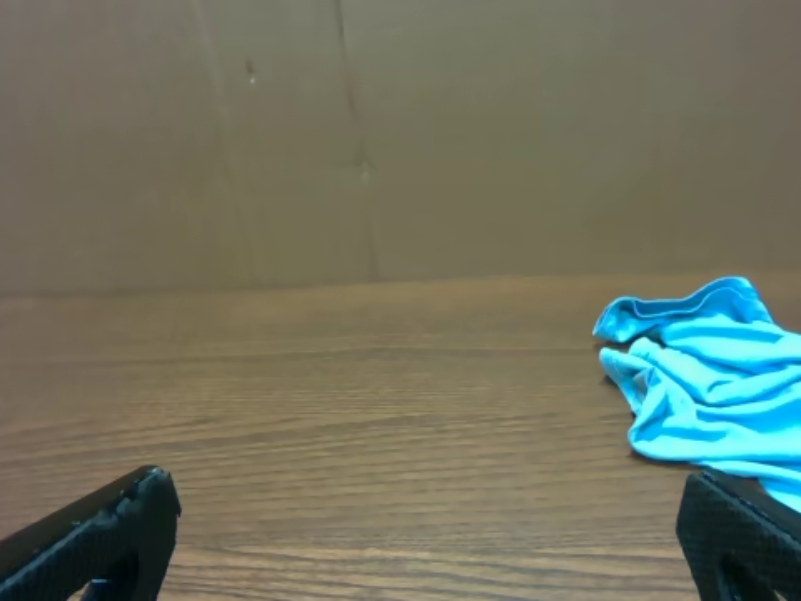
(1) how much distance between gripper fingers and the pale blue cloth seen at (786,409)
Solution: 34.6cm
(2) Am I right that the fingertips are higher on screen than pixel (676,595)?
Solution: yes
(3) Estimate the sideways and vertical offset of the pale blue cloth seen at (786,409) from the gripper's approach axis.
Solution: 23.2cm to the right; 13.9cm down
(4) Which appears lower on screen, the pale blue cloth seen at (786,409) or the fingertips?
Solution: the fingertips
